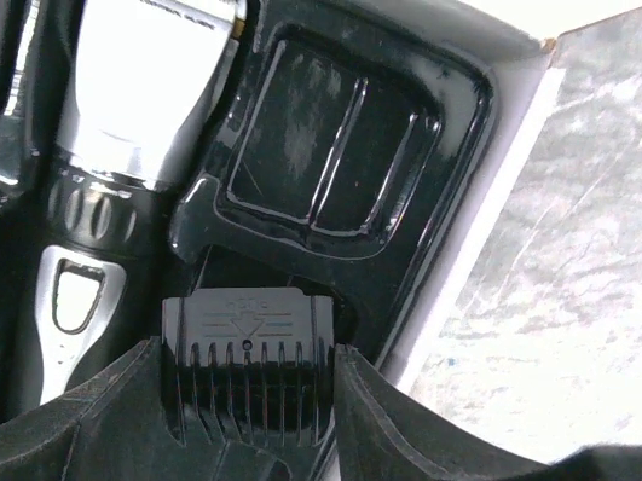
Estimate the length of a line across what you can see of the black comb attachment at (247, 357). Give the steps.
Actual size ≈ 4.1 cm
Endpoints: (246, 442), (248, 289)
Size in the image = √((248 - 246)² + (442 - 289)²) = 153 px
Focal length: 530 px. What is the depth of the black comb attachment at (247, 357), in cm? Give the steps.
Distance = focal length × actual size / size in the image = 530 × 4.1 / 153 = 14.2 cm
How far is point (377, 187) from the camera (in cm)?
15.3
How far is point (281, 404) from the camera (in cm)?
13.4
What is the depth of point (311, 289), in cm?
15.7
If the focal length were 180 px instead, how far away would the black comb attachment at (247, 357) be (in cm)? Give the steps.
Distance = focal length × actual size / size in the image = 180 × 4.1 / 153 = 4.8 cm
